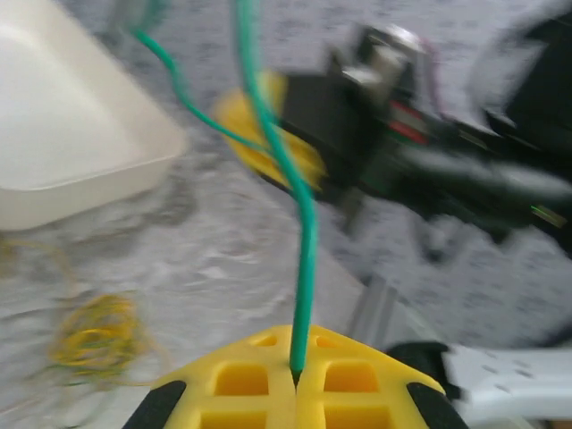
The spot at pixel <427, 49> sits 20.9 in from the camera.
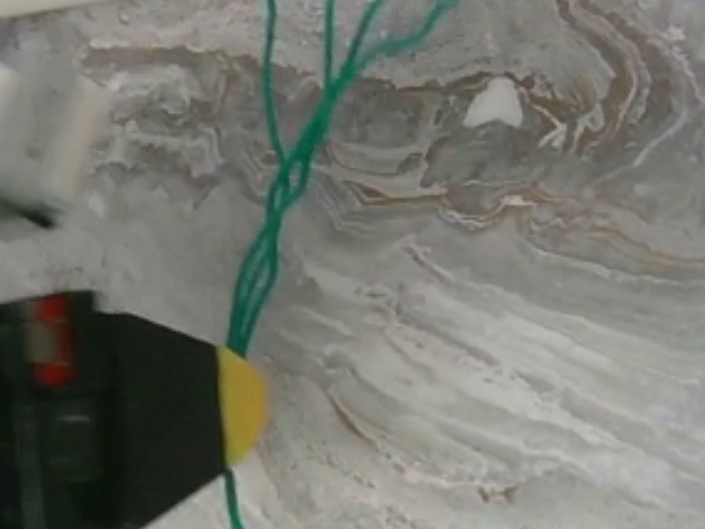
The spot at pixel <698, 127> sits 11.0 in from the camera.
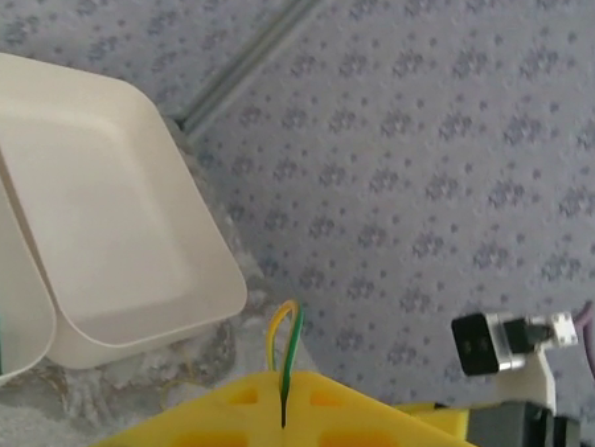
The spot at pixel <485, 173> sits 28.3 in from the camera.
